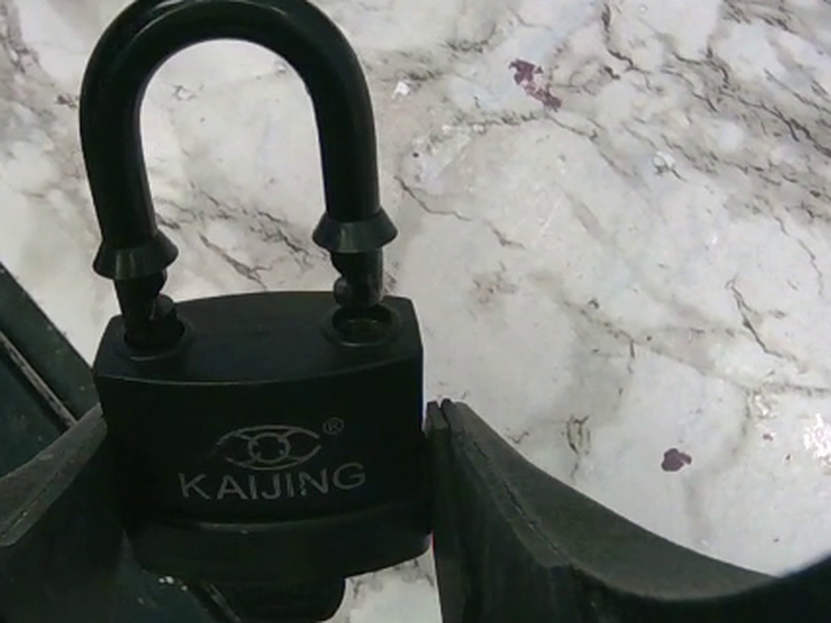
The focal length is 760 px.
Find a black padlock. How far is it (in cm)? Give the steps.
Position in the image: (265, 412)
Endpoints: (121, 305), (383, 290)
Apparent size = √((383 - 121)² + (305 - 290)²) = 262 px
Real size ≈ 4.2 cm
Depth = focal length × real size / apparent size = 760 × 4.2 / 262 = 12.2 cm
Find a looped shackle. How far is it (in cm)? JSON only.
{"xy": [199, 8], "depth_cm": 9.6}
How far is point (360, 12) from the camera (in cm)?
30.8
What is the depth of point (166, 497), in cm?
12.8
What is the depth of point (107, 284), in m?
0.333
